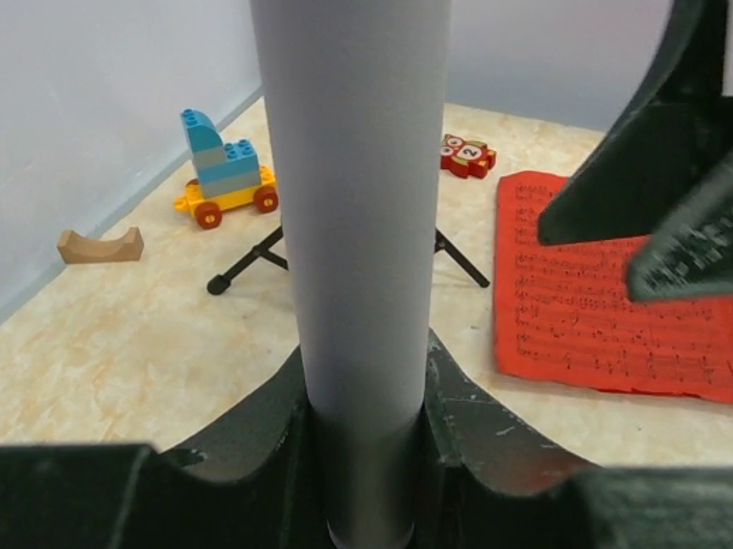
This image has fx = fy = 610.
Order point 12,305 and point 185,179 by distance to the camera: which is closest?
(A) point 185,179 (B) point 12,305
B

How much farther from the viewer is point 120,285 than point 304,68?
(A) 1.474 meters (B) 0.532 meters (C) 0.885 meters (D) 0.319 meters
B

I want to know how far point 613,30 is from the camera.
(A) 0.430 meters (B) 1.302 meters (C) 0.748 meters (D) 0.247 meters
C

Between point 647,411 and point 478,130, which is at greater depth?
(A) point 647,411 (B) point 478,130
B

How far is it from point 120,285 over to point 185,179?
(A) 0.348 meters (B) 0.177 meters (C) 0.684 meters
B

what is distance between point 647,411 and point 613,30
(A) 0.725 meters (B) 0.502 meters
B

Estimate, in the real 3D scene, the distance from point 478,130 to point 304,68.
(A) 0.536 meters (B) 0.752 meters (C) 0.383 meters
B

